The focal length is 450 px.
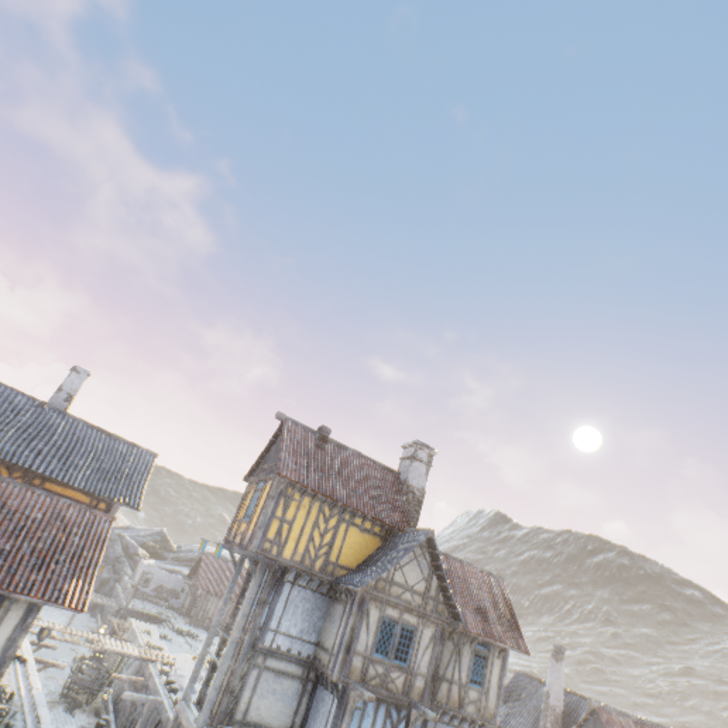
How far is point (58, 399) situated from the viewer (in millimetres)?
22274

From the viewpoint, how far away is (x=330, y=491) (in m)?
19.1

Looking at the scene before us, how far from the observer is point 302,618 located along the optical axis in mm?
17934

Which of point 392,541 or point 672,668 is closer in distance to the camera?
point 392,541

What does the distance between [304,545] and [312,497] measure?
190 centimetres

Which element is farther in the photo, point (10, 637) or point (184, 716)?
point (184, 716)

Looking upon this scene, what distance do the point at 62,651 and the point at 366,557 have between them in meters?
28.8

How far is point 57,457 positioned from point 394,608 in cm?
1646

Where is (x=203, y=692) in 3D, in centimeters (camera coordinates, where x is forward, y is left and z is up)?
(1785, 650, -1344)

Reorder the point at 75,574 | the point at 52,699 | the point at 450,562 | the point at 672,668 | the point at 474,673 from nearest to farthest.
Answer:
the point at 75,574 → the point at 474,673 → the point at 450,562 → the point at 52,699 → the point at 672,668

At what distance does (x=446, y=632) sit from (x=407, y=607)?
3157 millimetres

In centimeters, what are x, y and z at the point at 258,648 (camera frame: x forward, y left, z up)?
(1677, 399, -1090)

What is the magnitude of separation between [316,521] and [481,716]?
10817mm

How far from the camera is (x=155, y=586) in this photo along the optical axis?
150 ft

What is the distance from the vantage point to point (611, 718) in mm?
22844

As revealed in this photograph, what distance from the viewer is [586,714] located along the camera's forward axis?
23.1 meters

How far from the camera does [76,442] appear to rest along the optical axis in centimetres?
2162

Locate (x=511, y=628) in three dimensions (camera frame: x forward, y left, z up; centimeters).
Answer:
(2111, -687, -1257)

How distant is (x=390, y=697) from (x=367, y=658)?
1.65m

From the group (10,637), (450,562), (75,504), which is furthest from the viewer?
(450,562)

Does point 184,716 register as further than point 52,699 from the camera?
No

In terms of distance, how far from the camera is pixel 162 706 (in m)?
19.5

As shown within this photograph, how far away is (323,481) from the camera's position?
19.4m
